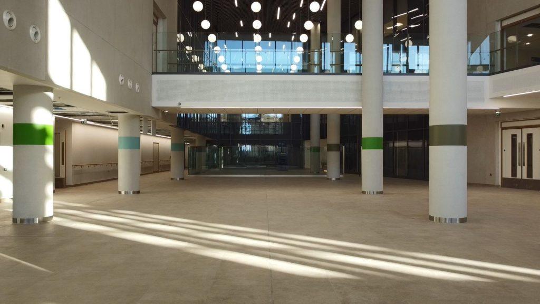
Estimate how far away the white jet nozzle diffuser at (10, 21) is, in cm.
755.5
